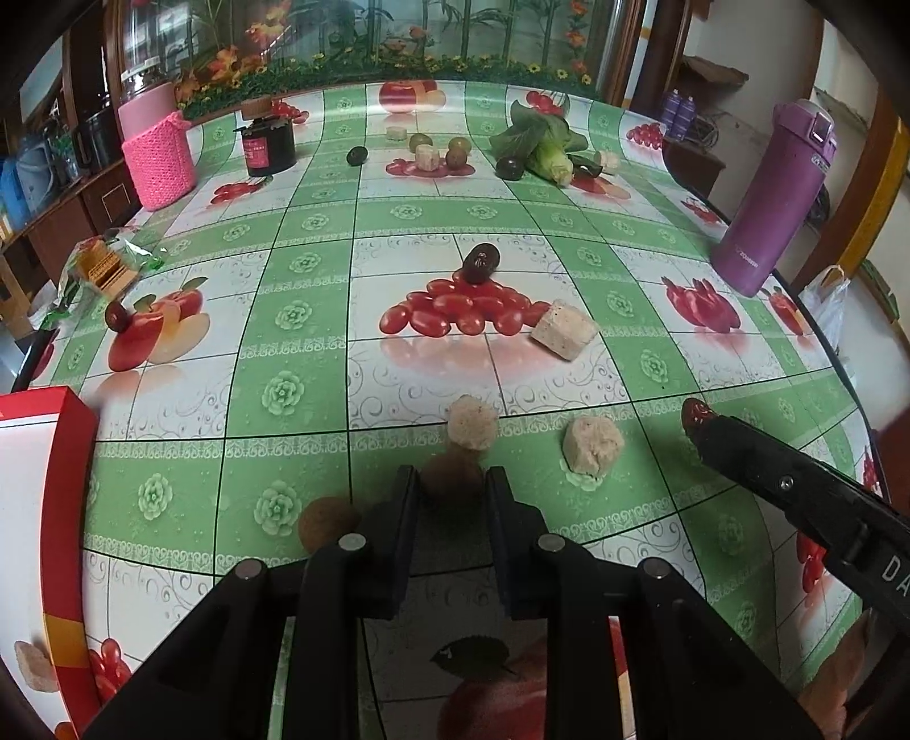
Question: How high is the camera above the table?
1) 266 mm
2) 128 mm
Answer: 2)

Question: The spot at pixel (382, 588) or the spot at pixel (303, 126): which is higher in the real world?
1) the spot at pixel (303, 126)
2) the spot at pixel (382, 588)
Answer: 2)

